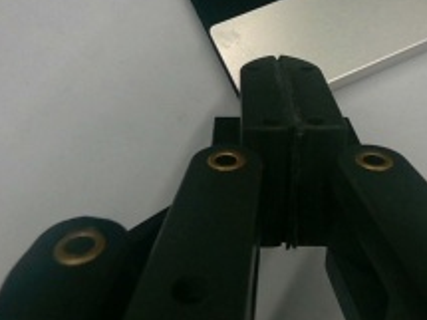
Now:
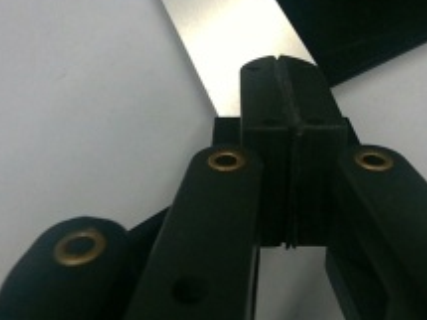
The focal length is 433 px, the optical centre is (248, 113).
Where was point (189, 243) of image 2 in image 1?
on the gripper
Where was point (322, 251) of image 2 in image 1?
on the gripper
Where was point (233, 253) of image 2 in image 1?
on the gripper
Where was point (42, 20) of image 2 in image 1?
out of view
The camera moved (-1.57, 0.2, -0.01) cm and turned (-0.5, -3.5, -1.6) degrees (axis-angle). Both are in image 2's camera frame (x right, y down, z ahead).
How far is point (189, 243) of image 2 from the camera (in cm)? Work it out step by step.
In image 1: it moves with the camera, so can't triangulate
Estimated depth: about 5.8 cm
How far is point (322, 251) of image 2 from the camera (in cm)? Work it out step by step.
In image 1: it moves with the camera, so can't triangulate
Estimated depth: about 9.2 cm
